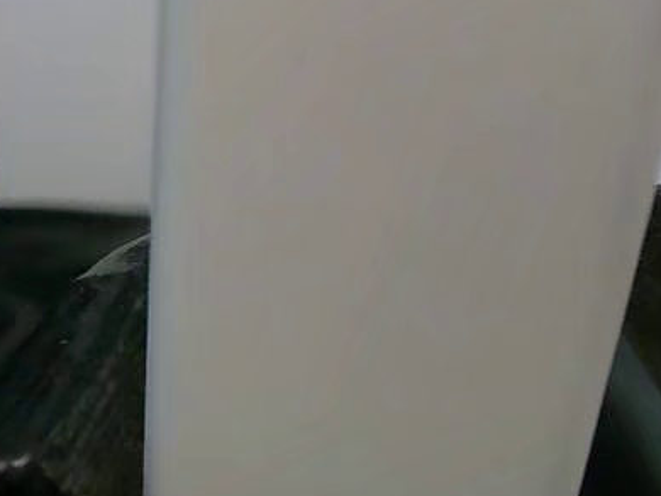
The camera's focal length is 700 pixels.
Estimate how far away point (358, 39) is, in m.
0.06
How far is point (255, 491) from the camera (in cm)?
6.6
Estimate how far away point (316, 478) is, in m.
0.07
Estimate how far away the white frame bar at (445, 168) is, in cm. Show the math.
True size ≈ 4.5 cm
Edges: (156, 159), (655, 176)
Size in pixels = sqrt((655 - 156)^2 + (176 - 159)^2) = 499 px
Distance from the camera = focal length * true size / size in pixels = 700 * 4.5 / 499 = 6.3 cm
